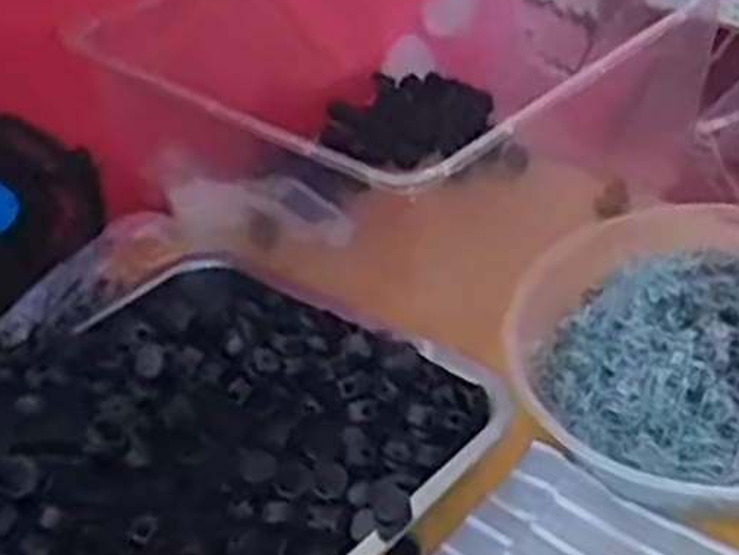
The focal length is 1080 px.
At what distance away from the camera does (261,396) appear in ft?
1.731

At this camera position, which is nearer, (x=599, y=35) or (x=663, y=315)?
(x=663, y=315)

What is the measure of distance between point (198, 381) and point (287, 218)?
224mm

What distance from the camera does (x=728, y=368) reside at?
513 mm

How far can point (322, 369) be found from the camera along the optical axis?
0.539 m

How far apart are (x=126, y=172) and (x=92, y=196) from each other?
0.093 m

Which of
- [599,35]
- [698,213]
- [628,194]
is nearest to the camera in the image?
[698,213]

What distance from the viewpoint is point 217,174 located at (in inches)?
30.15

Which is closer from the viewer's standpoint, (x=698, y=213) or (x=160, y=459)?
(x=160, y=459)

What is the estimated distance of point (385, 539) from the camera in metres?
0.481

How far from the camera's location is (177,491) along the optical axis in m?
0.503

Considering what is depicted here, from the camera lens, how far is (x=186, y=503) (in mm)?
501

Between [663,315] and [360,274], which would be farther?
[360,274]

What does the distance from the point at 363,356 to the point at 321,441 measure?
51 millimetres

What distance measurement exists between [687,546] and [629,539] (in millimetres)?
27

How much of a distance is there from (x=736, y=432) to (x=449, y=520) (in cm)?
14.3

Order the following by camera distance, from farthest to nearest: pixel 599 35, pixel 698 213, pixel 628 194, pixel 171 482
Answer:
1. pixel 599 35
2. pixel 628 194
3. pixel 698 213
4. pixel 171 482

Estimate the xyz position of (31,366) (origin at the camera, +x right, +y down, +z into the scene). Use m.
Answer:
(-0.152, 0.041, 0.528)

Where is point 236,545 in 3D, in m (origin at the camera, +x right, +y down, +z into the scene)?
(-0.058, 0.120, 0.495)

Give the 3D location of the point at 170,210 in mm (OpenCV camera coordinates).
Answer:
(-129, -44, 749)

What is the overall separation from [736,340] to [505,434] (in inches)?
4.93

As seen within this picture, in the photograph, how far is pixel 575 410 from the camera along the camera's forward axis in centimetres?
53.6

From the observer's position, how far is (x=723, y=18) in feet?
3.146
